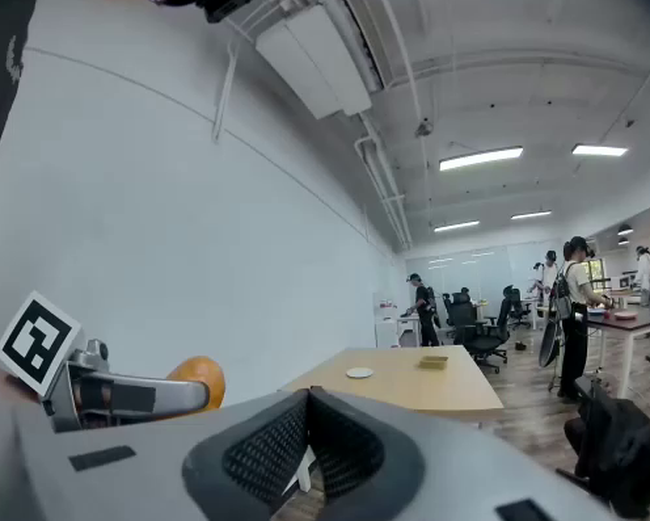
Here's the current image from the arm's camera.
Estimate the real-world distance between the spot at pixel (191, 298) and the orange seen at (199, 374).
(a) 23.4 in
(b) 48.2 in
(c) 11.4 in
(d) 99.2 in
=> (a) 23.4 in
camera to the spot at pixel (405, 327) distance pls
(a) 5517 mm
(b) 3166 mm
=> (a) 5517 mm
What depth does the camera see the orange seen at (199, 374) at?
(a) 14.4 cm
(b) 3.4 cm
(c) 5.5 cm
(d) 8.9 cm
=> (a) 14.4 cm
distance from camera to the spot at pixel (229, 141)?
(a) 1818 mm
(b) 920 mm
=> (b) 920 mm
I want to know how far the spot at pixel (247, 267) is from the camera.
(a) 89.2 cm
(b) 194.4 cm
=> (a) 89.2 cm
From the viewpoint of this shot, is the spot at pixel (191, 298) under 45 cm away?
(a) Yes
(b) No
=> (b) No
